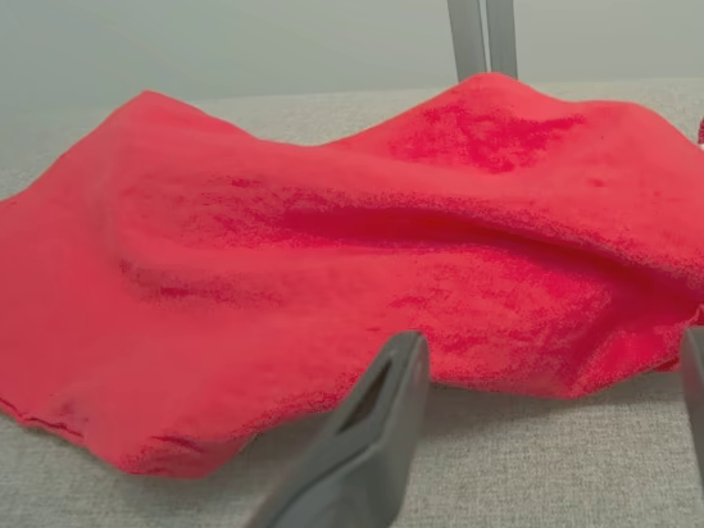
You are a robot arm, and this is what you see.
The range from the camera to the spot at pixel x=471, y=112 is thirty centimetres.
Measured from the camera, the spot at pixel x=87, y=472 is twenty-five centimetres away.
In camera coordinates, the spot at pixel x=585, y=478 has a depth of nineteen centimetres.
